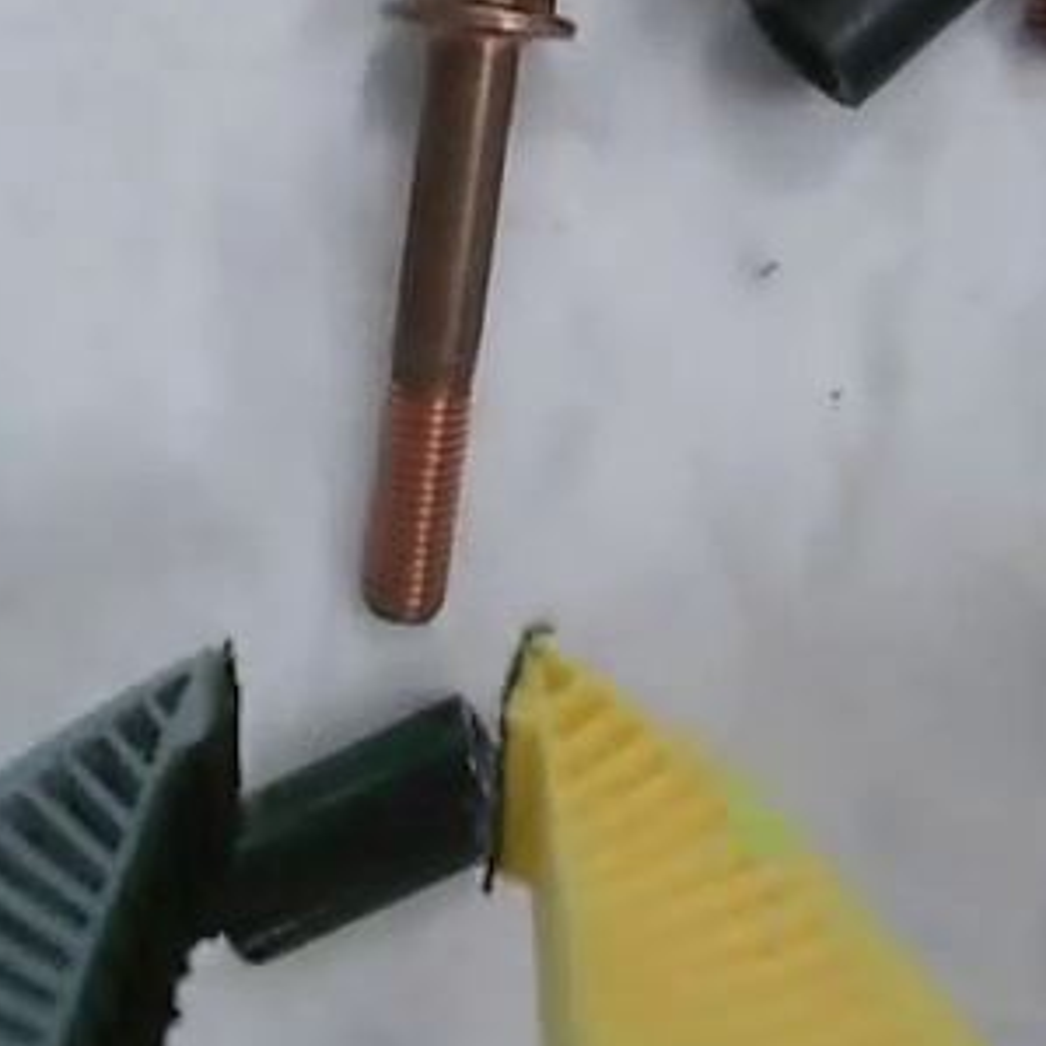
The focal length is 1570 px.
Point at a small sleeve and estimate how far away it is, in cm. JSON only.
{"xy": [358, 827], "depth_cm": 16.9}
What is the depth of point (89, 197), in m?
0.18
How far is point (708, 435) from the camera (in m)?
0.17
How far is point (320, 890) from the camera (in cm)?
17.1
